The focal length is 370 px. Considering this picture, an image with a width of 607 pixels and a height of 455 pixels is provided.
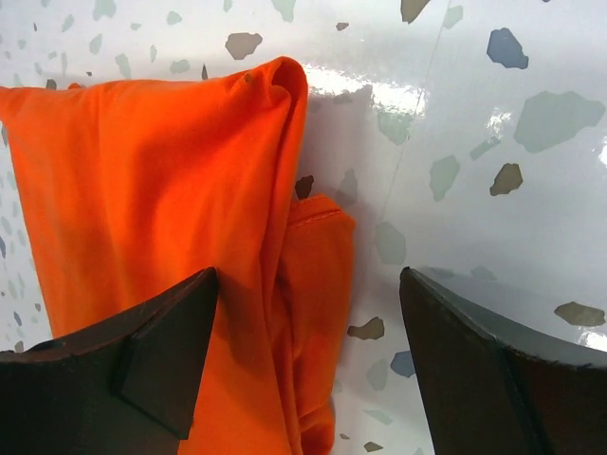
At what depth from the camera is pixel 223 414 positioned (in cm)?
16.6

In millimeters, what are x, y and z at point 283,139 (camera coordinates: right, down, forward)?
(-10, -33, 131)

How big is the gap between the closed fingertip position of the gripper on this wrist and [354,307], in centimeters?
3.4

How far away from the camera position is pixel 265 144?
0.130 metres

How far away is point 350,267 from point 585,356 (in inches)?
3.84

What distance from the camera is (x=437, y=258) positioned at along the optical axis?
14.7cm

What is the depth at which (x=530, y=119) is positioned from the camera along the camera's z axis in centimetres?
12.2

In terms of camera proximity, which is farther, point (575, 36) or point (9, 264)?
point (9, 264)

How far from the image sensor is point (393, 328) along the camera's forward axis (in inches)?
6.40

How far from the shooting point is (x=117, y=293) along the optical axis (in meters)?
0.206

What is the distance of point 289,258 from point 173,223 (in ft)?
0.192

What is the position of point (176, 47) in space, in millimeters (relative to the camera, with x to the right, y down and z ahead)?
(-69, -96, 191)

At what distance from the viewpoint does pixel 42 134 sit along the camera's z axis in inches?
7.79

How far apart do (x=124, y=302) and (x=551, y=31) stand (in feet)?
0.729

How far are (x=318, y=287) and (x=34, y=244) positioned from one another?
20.3 centimetres

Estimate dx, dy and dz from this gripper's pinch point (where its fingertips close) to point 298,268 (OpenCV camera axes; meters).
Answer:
(-0.004, -0.004, -0.005)

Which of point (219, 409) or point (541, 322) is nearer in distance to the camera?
point (541, 322)

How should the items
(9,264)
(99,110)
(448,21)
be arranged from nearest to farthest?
(448,21) < (99,110) < (9,264)

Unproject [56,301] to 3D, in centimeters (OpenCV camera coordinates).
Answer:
(-16.3, 4.4, 23.5)

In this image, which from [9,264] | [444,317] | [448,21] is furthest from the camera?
[9,264]

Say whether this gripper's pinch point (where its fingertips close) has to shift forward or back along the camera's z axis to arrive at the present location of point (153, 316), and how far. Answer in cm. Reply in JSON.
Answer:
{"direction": "back", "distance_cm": 5.5}

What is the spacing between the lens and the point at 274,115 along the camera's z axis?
0.130 m

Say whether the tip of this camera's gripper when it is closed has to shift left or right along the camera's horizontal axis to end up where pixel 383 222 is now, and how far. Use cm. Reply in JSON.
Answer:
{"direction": "right", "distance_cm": 3.1}

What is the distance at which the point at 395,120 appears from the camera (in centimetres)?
14.4

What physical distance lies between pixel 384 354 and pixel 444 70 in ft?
0.391

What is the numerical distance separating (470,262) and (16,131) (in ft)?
0.831

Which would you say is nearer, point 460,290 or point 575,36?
point 575,36
